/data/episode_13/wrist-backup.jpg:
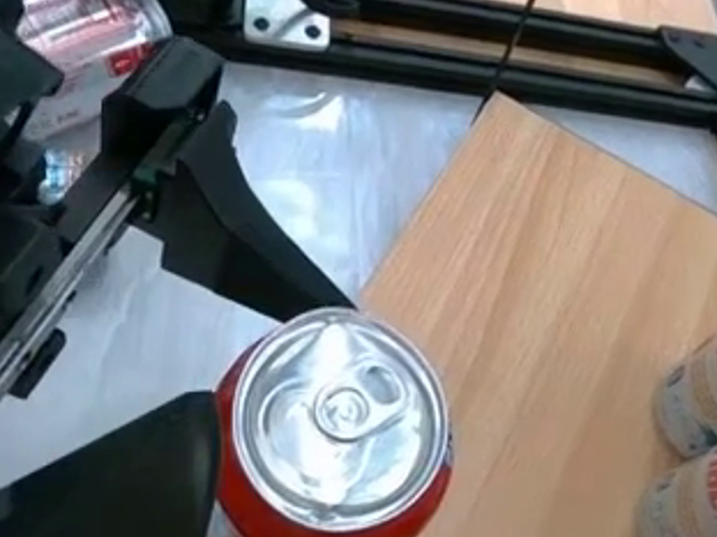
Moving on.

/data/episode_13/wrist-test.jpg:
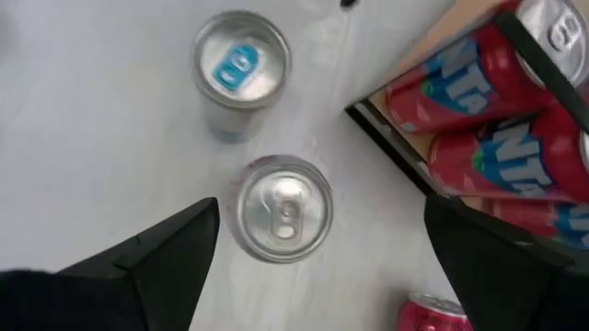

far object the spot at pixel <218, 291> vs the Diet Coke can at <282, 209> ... the spot at pixel <218, 291>
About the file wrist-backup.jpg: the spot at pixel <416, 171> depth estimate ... 44 cm
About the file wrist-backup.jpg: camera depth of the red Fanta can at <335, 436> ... 18 cm
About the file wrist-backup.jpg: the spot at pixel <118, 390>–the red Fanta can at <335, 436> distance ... 20 cm
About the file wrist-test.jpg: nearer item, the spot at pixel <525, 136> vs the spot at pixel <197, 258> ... the spot at pixel <197, 258>
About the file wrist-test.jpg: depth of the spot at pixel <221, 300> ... 26 cm
